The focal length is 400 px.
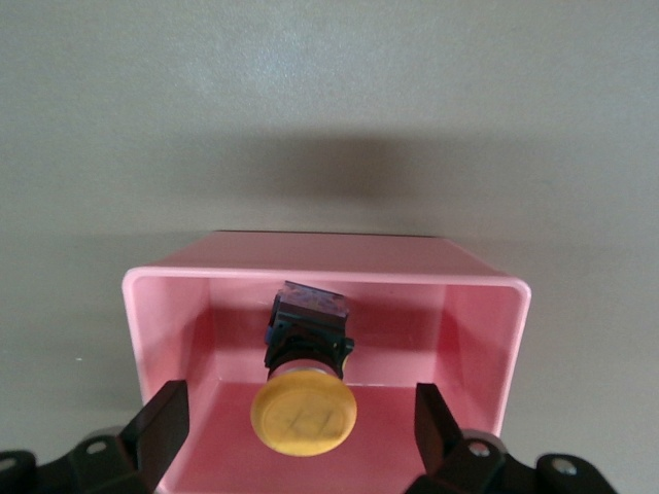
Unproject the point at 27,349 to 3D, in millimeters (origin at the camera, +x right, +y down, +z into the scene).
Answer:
(-177, 59, 229)

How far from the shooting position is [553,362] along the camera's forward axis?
23.4cm

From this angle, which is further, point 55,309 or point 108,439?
point 55,309

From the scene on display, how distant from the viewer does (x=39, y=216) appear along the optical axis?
0.203 meters

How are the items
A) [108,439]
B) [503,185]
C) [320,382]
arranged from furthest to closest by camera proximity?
[503,185], [320,382], [108,439]

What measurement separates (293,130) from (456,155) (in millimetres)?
80

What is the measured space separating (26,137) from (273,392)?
0.172 meters

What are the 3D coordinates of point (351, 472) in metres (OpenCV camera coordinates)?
(0.009, 0.105, 0.185)

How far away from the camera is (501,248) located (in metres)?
0.210

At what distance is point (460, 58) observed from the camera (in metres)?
0.180

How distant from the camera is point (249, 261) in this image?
0.149 m

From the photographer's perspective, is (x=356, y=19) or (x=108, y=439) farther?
(x=356, y=19)

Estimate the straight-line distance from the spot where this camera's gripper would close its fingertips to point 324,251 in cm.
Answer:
5.9

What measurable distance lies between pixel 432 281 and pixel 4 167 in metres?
0.211

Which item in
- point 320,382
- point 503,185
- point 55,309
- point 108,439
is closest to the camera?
point 108,439

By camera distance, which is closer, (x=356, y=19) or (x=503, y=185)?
(x=356, y=19)

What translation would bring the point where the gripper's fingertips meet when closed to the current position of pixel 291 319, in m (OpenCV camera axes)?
(-0.007, -0.028, 0.015)

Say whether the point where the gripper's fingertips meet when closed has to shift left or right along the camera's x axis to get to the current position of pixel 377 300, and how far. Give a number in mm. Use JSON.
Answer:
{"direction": "right", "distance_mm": 35}

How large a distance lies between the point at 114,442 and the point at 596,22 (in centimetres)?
24.5

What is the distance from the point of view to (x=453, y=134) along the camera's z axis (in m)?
0.191

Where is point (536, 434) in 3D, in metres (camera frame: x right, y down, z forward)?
(0.130, 0.118, 0.251)

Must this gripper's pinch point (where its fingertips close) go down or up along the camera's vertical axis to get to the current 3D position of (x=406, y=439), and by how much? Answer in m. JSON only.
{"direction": "down", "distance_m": 0.039}

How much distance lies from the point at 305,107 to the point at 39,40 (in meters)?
0.122

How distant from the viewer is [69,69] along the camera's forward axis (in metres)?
0.181

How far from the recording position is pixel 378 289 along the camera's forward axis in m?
0.216

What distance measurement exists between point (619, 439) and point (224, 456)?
0.800 feet

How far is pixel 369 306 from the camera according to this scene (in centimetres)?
21.9
